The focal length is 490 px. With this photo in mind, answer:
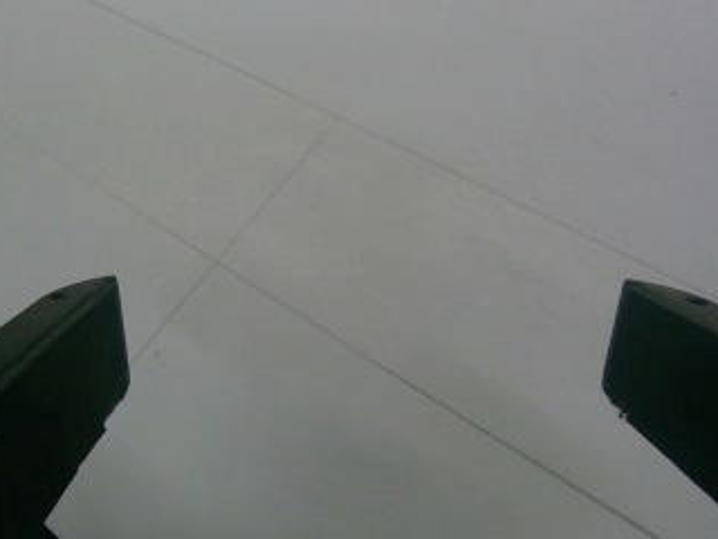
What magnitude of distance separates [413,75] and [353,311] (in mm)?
130

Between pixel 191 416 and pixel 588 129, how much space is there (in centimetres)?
21.4

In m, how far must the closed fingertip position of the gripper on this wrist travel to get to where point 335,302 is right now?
0.082

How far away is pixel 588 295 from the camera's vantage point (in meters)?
0.198

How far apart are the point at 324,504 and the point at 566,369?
9.9 centimetres

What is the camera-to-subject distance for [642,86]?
246 mm

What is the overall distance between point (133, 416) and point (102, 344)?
11.2cm

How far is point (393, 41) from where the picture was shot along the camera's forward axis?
0.845 feet

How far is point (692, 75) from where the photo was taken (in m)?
0.249

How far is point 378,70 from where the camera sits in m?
0.249

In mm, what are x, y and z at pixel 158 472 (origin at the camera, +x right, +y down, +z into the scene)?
(-70, 71, 165)

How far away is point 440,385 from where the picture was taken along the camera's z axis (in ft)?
0.594

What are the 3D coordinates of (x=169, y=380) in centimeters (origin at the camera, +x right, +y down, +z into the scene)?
(-7.2, 4.2, 17.8)

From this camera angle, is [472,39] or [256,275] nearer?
[256,275]

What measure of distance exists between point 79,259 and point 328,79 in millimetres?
146

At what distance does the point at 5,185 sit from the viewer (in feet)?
0.704

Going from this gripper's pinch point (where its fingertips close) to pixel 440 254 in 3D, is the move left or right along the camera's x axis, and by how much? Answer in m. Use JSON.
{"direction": "right", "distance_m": 0.034}

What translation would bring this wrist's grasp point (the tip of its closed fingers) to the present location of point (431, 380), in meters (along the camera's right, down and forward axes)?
(0.027, 0.034, 0.069)

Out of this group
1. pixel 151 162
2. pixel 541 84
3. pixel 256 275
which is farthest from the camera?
pixel 541 84

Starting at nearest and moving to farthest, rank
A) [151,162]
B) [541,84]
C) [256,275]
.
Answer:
[256,275] < [151,162] < [541,84]

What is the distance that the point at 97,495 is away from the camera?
0.527ft

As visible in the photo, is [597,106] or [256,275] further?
[597,106]

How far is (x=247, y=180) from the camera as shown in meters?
0.218

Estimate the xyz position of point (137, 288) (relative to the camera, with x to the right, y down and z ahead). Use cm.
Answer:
(-9.1, 0.8, 19.4)

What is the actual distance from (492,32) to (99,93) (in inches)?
8.15

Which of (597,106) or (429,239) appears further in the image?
(597,106)

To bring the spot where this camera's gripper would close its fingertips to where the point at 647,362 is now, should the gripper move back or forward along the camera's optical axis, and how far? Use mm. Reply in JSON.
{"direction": "back", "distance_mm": 28}
